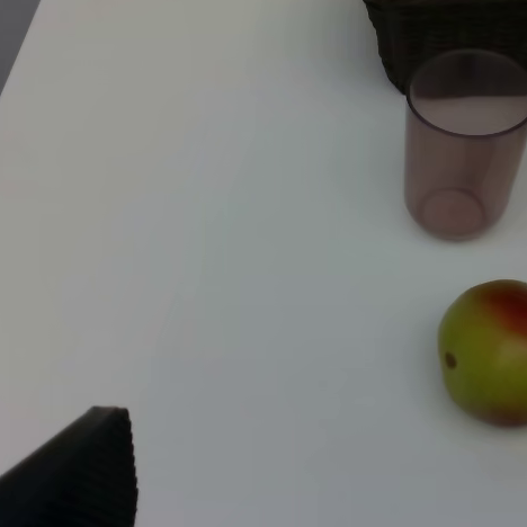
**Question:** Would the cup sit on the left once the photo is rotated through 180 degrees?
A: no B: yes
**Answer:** B

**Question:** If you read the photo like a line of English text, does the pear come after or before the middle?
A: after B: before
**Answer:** A

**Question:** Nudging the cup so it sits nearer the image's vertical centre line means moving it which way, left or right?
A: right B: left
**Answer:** B

